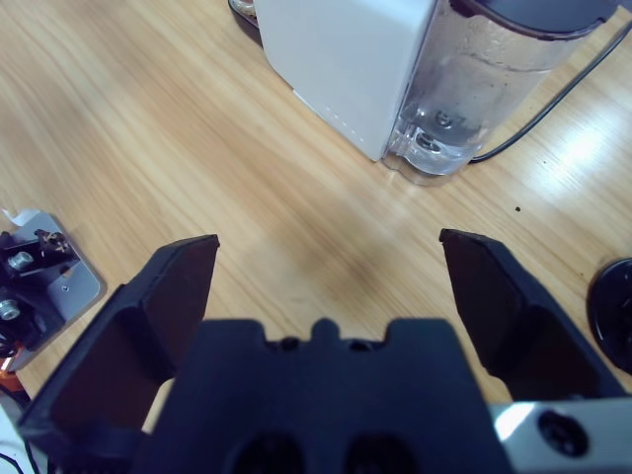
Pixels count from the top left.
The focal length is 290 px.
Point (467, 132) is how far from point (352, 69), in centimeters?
approximately 9.9 cm

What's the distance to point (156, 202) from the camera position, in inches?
approximately 11.4 in

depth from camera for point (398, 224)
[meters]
approximately 0.286 m

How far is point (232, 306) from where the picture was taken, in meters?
approximately 0.265 m

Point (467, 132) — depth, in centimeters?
approximately 21.7 cm

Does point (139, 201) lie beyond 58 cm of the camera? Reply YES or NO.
NO

